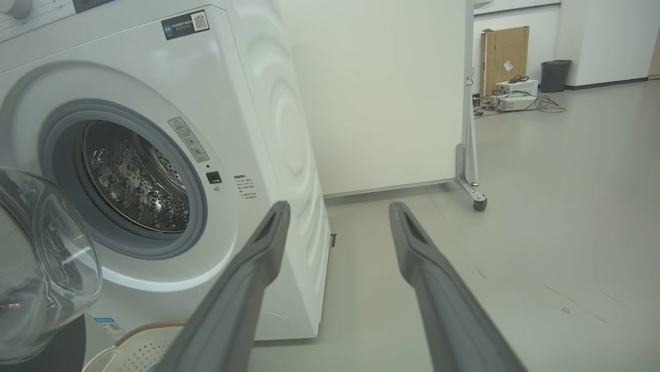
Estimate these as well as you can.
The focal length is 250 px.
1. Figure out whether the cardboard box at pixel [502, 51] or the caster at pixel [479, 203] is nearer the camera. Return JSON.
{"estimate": "caster"}
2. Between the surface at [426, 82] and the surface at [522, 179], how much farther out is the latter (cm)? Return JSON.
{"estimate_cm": 19.6}
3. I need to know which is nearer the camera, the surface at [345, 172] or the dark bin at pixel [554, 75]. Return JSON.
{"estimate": "surface at [345, 172]"}
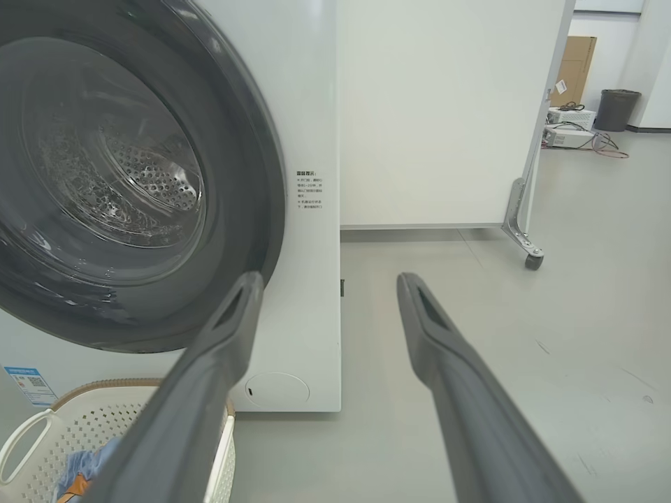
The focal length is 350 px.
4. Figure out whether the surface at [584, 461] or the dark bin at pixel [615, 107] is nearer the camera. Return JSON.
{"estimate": "surface at [584, 461]"}
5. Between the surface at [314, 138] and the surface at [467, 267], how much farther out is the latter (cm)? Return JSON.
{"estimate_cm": 69.1}
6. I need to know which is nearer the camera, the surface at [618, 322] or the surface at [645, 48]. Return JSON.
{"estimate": "surface at [618, 322]"}
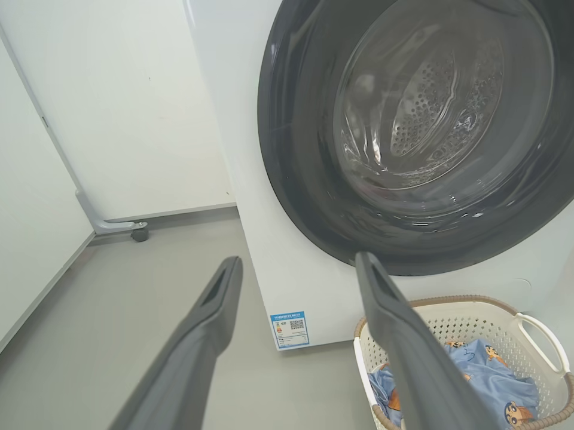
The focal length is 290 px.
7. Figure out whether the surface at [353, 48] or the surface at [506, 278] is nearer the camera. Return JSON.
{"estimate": "surface at [353, 48]"}
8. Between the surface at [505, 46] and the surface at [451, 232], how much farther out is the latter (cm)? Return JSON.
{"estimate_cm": 8.1}
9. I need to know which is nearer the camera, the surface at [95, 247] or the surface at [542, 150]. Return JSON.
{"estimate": "surface at [542, 150]"}
